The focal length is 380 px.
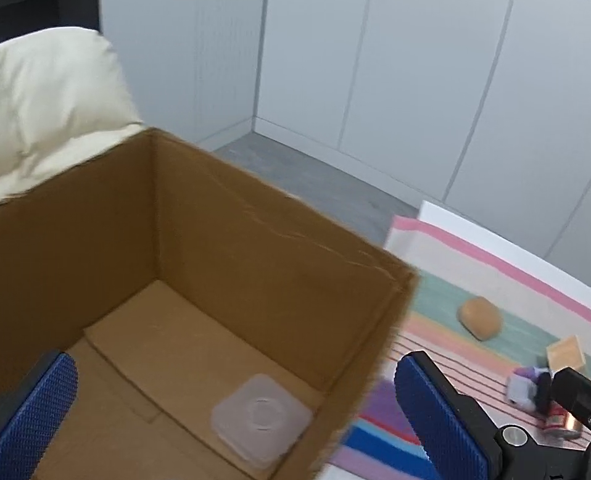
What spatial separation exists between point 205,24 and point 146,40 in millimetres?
257

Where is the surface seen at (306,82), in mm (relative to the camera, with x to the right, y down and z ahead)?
(58, -623, 1423)

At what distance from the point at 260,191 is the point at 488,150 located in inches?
45.02

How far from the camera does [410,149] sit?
1338mm

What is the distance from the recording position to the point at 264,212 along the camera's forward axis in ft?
1.035

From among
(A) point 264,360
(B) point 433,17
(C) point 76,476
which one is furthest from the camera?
(B) point 433,17

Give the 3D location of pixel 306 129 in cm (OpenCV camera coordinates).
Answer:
(5.6, -46.0, 154.7)

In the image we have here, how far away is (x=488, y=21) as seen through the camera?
0.931 metres

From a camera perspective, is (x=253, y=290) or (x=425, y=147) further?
(x=425, y=147)

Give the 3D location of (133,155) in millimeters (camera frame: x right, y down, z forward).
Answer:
(-148, -79, 322)

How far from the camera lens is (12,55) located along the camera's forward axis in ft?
1.143

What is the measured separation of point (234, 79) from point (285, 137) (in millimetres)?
350

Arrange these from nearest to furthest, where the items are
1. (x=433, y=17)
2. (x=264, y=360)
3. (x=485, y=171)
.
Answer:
(x=264, y=360) → (x=433, y=17) → (x=485, y=171)

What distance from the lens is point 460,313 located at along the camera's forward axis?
0.463 metres

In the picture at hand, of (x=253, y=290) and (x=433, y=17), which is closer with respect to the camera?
(x=253, y=290)

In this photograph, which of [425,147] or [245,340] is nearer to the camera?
[245,340]

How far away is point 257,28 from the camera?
4.434 feet

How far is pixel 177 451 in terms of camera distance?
316 mm

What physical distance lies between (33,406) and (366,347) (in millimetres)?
273

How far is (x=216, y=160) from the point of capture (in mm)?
314

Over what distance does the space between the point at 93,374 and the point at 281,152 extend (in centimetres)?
136.1

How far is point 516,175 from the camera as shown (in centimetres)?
114.9

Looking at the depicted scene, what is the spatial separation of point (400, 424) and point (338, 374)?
0.086 metres
